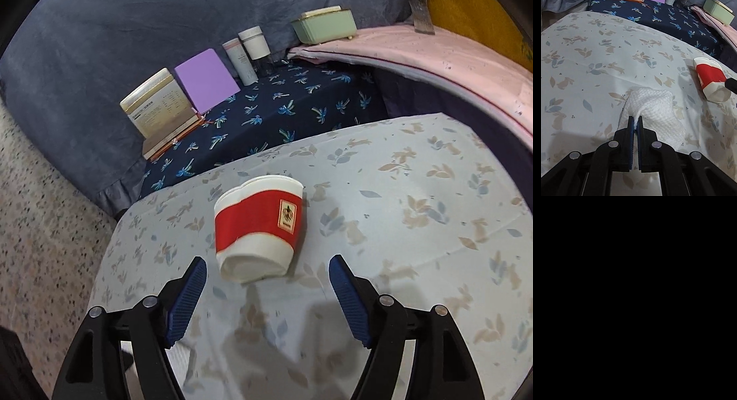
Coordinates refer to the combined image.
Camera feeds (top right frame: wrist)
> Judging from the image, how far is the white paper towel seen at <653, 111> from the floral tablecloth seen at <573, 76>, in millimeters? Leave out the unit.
122
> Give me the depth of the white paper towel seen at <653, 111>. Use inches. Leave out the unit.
6
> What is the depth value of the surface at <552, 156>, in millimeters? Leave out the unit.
103
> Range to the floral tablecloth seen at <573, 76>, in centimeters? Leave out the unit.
16
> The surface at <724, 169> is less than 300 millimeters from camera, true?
Yes.
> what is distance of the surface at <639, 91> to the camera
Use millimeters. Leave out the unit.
162
